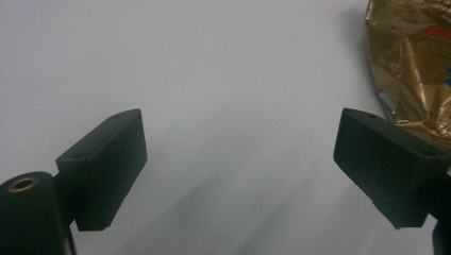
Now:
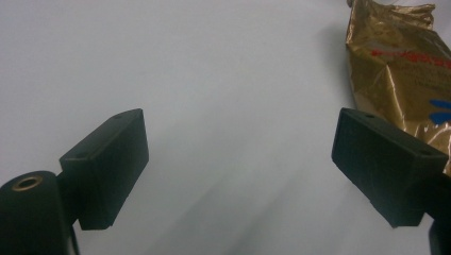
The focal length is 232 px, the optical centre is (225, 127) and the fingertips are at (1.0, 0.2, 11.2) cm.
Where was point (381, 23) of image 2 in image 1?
[401, 3]
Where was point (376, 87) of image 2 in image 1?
[393, 56]
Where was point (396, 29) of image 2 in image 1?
[416, 8]
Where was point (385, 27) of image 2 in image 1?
[405, 6]
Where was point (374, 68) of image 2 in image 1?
[393, 39]
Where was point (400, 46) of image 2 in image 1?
[420, 22]
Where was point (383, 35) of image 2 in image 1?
[403, 13]
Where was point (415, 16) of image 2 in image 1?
[436, 0]
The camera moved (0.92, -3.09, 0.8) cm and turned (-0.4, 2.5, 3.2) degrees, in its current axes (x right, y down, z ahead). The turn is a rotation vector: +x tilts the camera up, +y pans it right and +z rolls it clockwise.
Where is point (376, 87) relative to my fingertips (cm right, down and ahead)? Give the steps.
Match in image 1: (393, 56)
Lens distortion: small
With the camera's turn undone = (393, 56) rotated by (0.4, -2.5, -3.2) degrees = (374, 48)
Parallax in y = 48 - 87 = -39 px
Pixels from centre = 48 - 127 = -79 px
Depth = (focal length * move down - pixels from centre * move ahead) / parallax = (232 * (-3.09) - (-79) * 0.8) / (-39) = (-716.88 - (-63.2)) / (-39) = -653.68 / (-39) = 16.8 cm
Right of the camera = (x - centre x) * depth / focal length = (376 - 225) * 16.8 / 232 = 10.9 cm
Down from the camera = (y - centre y) * depth / focal length = (87 - 127) * 16.8 / 232 = -2.9 cm
From the fingertips = (right, down, depth) - fingertips = (10.9, -2.9, 16.8) - (1.0, 0.2, 11.2) = (9.9, -3.1, 5.6) cm
Between the fingers? no
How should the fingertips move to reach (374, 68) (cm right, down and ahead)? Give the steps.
Match in image 1: (393, 39)
Lens distortion: small
With the camera's turn undone = (393, 39) rotated by (0.4, -2.5, -3.2) degrees = (373, 31)
Parallax in y = 31 - 68 = -37 px
Pixels from centre = 31 - 127 = -96 px
Depth = (focal length * move down - pixels from centre * move ahead) / parallax = (232 * (-3.09) - (-96) * 0.8) / (-37) = (-716.88 - (-76.8)) / (-37) = -640.08 / (-37) = 17.3 cm
Right of the camera ~ 11.3 cm
Down from the camera ~ -4.5 cm
From the fingertips = (right, down, depth) - fingertips = (11.3, -4.5, 17.3) - (1.0, 0.2, 11.2) = (10.3, -4.7, 6.1) cm
Between the fingers? no
